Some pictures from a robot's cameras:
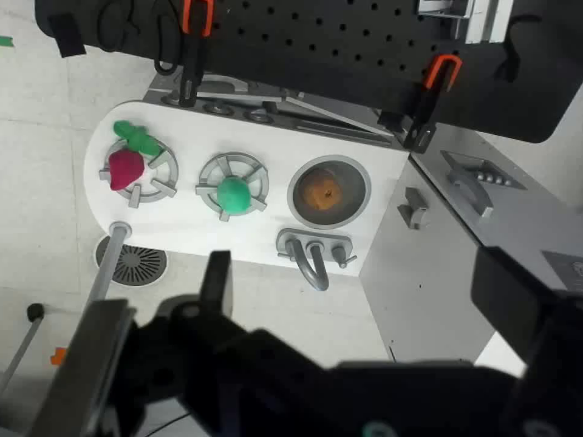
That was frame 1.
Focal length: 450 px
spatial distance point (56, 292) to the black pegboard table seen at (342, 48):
135.2 cm
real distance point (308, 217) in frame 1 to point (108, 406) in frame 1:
78.2 cm
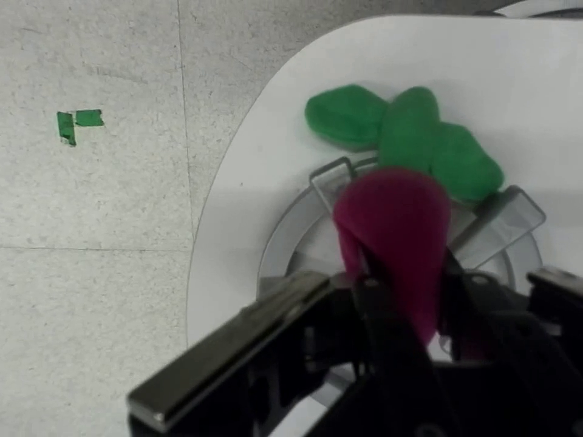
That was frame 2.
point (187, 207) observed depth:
69.3 cm
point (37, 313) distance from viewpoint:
77.6 cm
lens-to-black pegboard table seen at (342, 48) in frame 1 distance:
48.0 cm
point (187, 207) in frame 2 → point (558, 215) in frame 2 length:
57.9 cm
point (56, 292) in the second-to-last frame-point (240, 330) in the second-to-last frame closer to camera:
Point (240, 330) in the second-to-last frame
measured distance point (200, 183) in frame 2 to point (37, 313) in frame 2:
36.5 cm
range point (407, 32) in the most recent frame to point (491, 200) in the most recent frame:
7.9 cm
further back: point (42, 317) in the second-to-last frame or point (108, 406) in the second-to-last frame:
Point (42, 317) in the second-to-last frame
